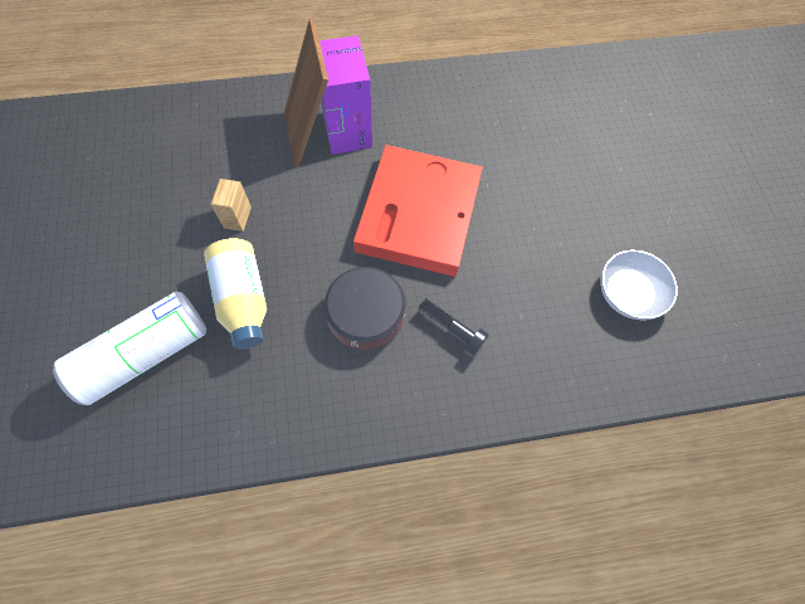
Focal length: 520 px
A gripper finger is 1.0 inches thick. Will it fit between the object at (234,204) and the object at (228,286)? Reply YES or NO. YES.
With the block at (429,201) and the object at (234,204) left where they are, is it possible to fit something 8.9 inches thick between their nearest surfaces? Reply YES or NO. NO.
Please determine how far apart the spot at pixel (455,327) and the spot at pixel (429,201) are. 6.1 inches.
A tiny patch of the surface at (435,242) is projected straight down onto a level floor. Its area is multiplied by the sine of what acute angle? 90°.
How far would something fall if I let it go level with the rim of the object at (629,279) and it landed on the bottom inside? 0.8 inches.
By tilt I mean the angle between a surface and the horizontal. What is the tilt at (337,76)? 0°.
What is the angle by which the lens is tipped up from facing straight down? 22°.
